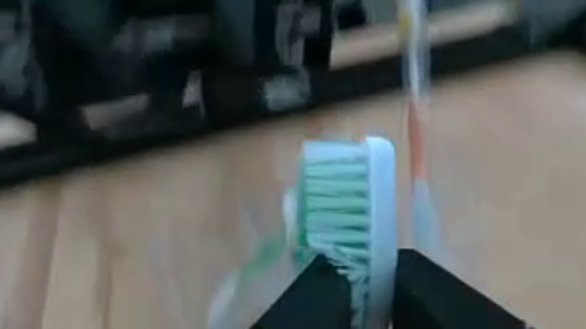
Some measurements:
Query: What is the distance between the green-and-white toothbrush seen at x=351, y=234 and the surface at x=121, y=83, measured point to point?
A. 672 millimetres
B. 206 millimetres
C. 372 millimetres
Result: B
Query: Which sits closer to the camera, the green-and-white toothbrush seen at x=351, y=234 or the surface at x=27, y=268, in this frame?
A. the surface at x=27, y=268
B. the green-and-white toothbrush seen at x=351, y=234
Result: B
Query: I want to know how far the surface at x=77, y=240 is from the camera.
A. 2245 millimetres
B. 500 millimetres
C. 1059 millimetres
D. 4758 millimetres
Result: B
